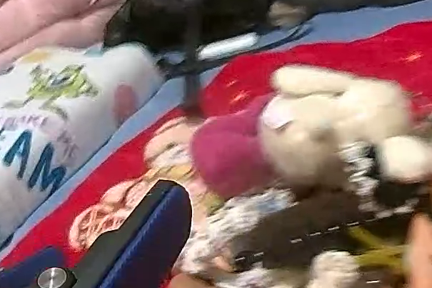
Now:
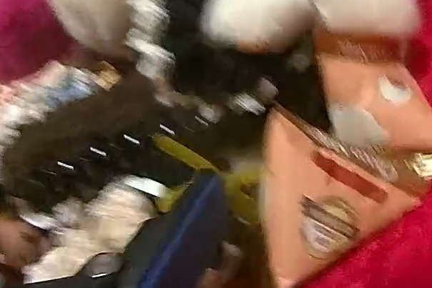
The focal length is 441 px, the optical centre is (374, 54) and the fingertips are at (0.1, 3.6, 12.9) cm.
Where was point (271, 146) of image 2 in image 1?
[414, 231]
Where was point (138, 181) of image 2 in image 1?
[338, 250]
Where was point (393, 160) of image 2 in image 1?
out of view
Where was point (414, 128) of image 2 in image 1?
out of view
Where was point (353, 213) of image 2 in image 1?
out of view
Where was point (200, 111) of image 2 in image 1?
[377, 213]
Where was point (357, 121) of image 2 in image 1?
out of view
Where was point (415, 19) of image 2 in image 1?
out of view
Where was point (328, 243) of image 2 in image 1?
out of view
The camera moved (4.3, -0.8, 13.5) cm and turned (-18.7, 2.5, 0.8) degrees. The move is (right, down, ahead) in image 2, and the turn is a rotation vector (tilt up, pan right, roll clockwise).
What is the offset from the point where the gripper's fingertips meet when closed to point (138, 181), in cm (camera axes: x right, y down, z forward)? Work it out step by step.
In image 1: (338, 250)
Lens distortion: too large to triangulate
Estimated depth: about 11.9 cm
Right of the camera: about -7.4 cm
Down from the camera: about 4.0 cm
Offset = (right, down, depth) - fingertips = (-7.4, 4.0, 11.9) - (0.1, 3.6, 12.9) = (-7.5, 0.4, -1.0) cm
Would closing now pinch that exact spot? no
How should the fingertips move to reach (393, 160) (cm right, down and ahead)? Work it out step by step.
In image 1: out of view, so can't triangulate
Estimated depth: about 14.5 cm
Right of the camera = (x - centre x) * depth / focal length = (393 - 374) * 14.5 / 441 = 0.6 cm
Down from the camera = (y - centre y) * depth / focal length = (160 - 54) * 14.5 / 441 = 3.5 cm
Offset = (right, down, depth) - fingertips = (0.6, 3.5, 14.5) - (0.1, 3.6, 12.9) = (0.5, -0.1, 1.6) cm
Would closing now pinch that exact spot? no
